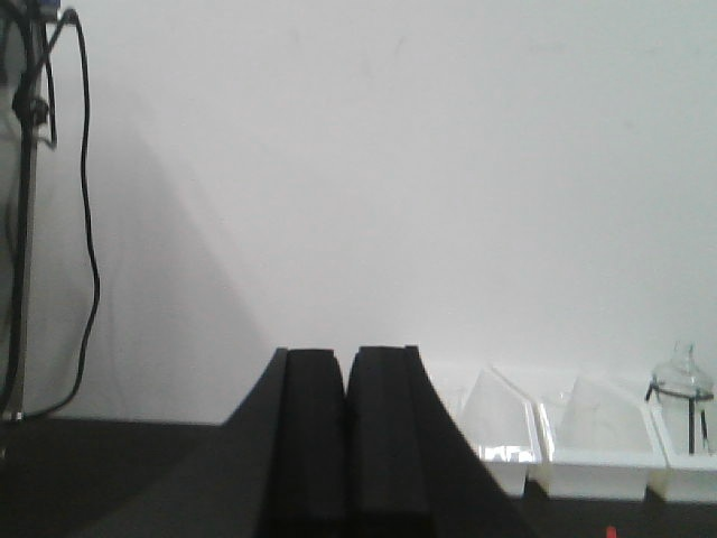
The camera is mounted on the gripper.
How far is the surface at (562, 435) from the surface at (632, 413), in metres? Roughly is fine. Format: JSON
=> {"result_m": 0.14}
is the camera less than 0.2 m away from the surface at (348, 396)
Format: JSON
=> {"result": true}
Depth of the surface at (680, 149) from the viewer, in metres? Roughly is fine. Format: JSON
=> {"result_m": 0.93}
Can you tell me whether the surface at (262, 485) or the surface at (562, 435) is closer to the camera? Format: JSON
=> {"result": "surface at (262, 485)"}
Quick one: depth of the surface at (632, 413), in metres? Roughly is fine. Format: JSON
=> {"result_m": 0.76}
